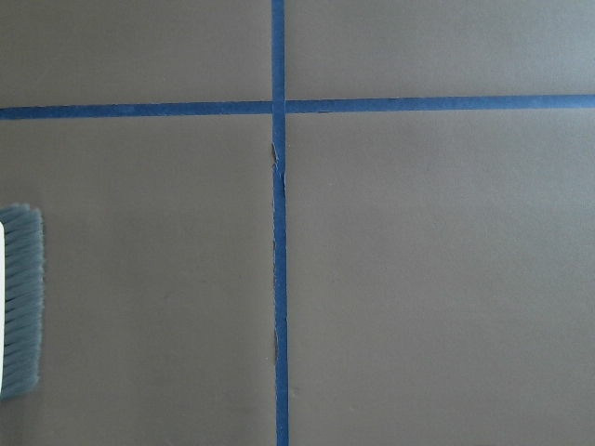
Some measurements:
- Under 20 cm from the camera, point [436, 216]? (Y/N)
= N
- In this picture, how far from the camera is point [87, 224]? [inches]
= 14
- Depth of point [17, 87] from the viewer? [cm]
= 34
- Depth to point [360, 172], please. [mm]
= 339
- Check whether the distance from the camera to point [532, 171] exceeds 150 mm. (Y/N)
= Y
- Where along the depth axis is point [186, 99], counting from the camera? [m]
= 0.34
